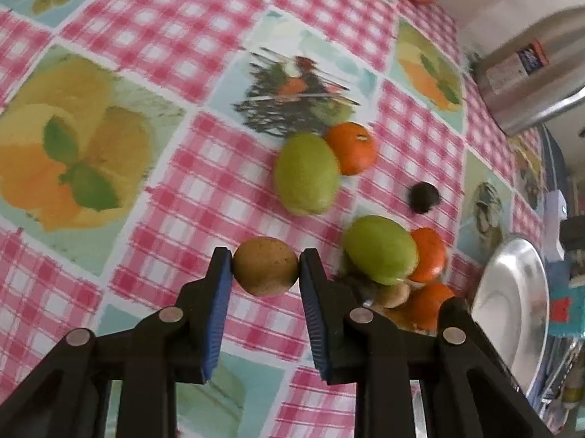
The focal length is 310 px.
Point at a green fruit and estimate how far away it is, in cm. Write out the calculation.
Pixel: (305, 171)
Opposite edges: (304, 133), (309, 215)
Size in the image = sqrt((309 - 304)^2 + (215 - 133)^2) = 82 px
True size: about 4.8 cm
Depth = focal length * true size / size in the image = 310 * 4.8 / 82 = 18.1 cm
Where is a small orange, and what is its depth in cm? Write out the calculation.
Pixel: (350, 141)
Opposite edges: (341, 123), (364, 169)
Size in the image = sqrt((364 - 341)^2 + (169 - 123)^2) = 51 px
True size: about 3.4 cm
Depth = focal length * true size / size in the image = 310 * 3.4 / 51 = 20.7 cm
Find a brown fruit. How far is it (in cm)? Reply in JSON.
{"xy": [266, 264], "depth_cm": 11.3}
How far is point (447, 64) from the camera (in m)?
0.32
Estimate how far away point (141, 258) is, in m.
0.16
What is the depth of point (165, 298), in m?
0.16
